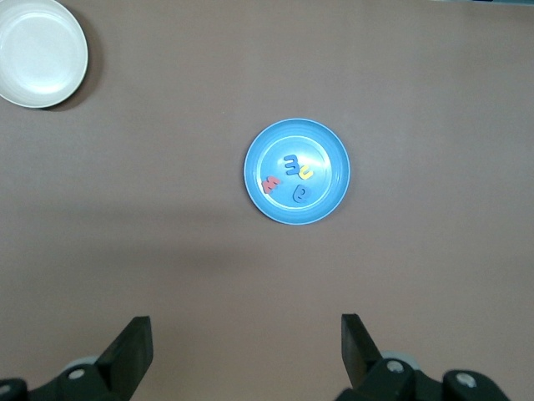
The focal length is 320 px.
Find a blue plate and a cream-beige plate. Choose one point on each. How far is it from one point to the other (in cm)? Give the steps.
Blue plate: pixel (275, 142), depth ~ 61.4 cm
Cream-beige plate: pixel (37, 50), depth ~ 59.9 cm
Offset in the image plane ~ 47.7 cm
Depth offset = 61.4 - 59.9 = 1.5 cm
Total distance = sqrt(offset in the image plane**2 + depth offset**2) = sqrt(47.7**2 + 1.5**2) = 47.7 cm
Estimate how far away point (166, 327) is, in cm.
64.6
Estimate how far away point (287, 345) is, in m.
0.65
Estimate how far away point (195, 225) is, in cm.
63.1
